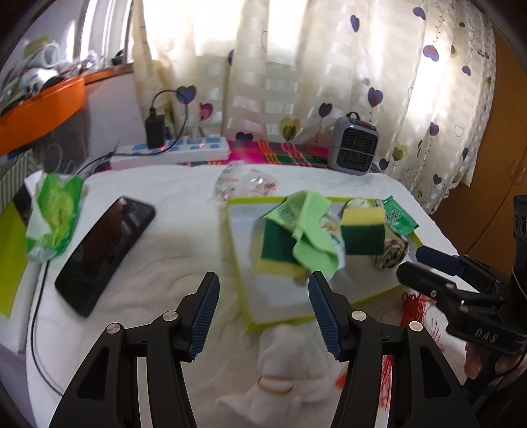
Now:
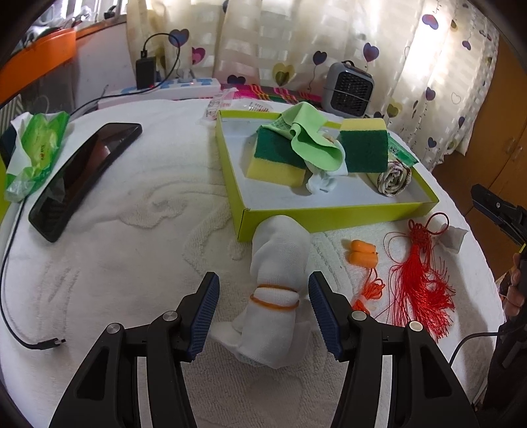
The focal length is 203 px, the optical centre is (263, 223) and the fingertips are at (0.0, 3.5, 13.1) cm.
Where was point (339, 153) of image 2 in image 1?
[336, 257]
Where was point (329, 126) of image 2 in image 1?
[333, 202]
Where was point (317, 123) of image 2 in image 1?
[319, 211]
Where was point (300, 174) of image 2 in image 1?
[302, 270]
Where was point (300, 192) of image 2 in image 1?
[302, 282]
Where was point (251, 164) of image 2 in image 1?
[258, 262]
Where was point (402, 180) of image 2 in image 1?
[400, 254]
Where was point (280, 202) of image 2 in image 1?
[283, 296]
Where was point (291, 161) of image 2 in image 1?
[294, 260]
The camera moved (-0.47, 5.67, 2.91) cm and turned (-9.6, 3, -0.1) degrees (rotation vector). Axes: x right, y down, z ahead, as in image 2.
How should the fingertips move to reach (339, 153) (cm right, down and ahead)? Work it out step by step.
In image 1: (336, 257)
Lens distortion: too large to triangulate
Depth by eye ≈ 14.6 cm
Right of the camera ≈ 6.1 cm
Down from the camera ≈ -5.5 cm
From the fingertips = (right, down, depth) - fingertips = (6.1, -5.5, 14.6) - (0.0, 3.5, 13.1) = (6.1, -9.0, 1.5) cm
Between the fingers? no
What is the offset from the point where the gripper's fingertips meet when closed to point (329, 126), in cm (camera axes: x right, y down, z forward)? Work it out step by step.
In image 1: (333, 202)
Lens distortion: too large to triangulate
Depth by eye ≈ 24.8 cm
Right of the camera ≈ 9.2 cm
Down from the camera ≈ -13.5 cm
From the fingertips = (right, down, depth) - fingertips = (9.2, -13.5, 24.8) - (0.0, 3.5, 13.1) = (9.2, -17.0, 11.7) cm
Between the fingers? no
